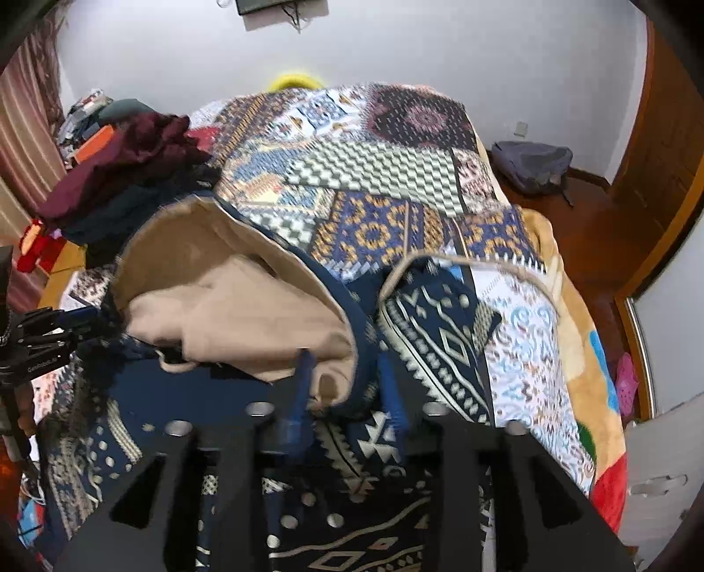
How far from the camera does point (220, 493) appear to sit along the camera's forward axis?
4.3 centimetres

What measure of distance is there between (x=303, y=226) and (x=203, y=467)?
12.46 inches

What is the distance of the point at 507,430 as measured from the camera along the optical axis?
0.063 metres

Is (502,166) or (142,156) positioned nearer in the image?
(142,156)

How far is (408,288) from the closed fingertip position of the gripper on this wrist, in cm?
10.5

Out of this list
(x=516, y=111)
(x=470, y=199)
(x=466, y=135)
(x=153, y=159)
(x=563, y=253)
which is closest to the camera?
(x=153, y=159)

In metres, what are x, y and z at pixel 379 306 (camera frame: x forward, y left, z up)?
(0.200, -0.027, -0.012)

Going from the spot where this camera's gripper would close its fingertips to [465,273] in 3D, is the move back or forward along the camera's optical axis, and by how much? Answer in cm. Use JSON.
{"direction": "forward", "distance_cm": 10.2}

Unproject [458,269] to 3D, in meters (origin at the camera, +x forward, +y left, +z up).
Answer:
(0.237, -0.107, 0.020)

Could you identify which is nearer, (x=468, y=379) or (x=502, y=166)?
(x=468, y=379)

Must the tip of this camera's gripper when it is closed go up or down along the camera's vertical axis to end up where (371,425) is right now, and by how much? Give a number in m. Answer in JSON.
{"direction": "down", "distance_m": 0.037}

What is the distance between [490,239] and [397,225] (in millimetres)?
126

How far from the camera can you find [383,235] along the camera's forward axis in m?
0.335

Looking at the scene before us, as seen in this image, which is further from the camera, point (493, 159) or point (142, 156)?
point (493, 159)

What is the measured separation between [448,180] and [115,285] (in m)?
0.508

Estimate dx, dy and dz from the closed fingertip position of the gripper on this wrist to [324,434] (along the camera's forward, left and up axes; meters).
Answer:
(0.004, 0.011, -0.042)

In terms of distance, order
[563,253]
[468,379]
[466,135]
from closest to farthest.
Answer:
[468,379], [466,135], [563,253]

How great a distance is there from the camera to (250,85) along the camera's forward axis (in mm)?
1090

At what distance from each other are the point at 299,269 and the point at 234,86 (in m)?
1.551

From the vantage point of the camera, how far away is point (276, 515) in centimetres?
10.8

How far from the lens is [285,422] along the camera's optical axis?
0.072 metres

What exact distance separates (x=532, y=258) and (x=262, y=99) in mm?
742

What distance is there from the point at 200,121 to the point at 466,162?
0.656 metres

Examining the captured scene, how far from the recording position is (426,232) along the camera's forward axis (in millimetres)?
334

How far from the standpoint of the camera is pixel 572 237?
94.9 cm

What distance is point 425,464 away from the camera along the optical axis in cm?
6.5

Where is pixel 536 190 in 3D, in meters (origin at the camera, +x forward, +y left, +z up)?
(1.062, -0.988, 0.514)
